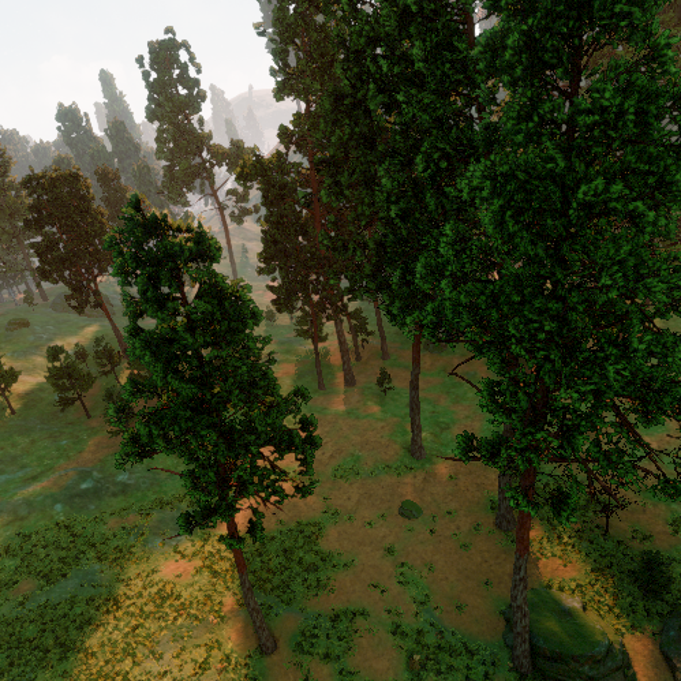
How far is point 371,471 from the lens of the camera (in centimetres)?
3767

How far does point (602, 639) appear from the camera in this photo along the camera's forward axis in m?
21.9

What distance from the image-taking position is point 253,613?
22729mm

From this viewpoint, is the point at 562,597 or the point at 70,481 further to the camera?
the point at 70,481

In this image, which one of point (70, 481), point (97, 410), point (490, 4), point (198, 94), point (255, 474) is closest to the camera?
point (490, 4)

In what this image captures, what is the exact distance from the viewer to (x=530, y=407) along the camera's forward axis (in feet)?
50.3

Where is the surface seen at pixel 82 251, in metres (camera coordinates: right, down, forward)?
(-29.38, -10.00, 48.24)

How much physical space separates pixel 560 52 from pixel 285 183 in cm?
3419

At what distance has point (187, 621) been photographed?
82.7ft

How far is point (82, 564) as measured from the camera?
92.1ft

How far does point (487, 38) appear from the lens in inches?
499

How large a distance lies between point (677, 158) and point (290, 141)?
4218 centimetres

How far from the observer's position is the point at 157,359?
1533 cm

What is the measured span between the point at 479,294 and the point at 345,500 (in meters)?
24.3

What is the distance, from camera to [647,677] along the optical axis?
72.8ft

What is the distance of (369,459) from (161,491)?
18.1 m

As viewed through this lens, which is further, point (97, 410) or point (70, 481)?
point (97, 410)

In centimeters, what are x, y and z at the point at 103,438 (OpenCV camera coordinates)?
(-2363, 979, 4164)

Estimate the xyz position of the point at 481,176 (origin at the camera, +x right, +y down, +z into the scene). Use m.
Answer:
(4.31, -5.05, 14.02)

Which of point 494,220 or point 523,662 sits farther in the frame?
point 523,662

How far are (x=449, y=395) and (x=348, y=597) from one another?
90.6ft

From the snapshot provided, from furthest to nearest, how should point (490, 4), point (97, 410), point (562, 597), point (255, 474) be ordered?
point (97, 410) → point (562, 597) → point (255, 474) → point (490, 4)

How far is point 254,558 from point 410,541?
36.4 feet
